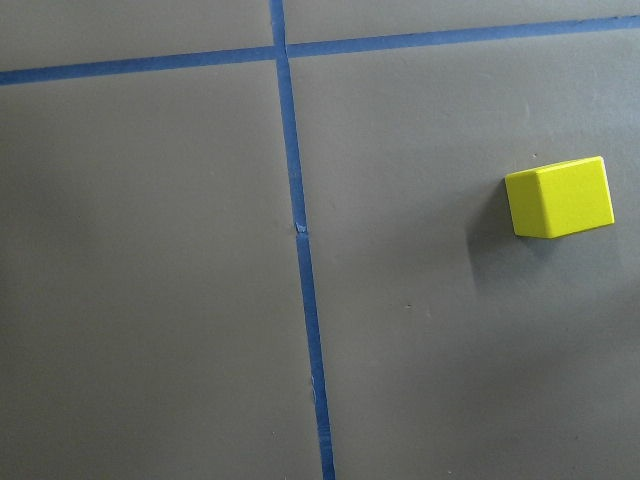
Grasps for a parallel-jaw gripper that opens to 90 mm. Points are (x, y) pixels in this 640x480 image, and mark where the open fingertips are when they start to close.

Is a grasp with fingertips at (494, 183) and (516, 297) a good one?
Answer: No

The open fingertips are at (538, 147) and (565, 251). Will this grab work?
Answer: Yes

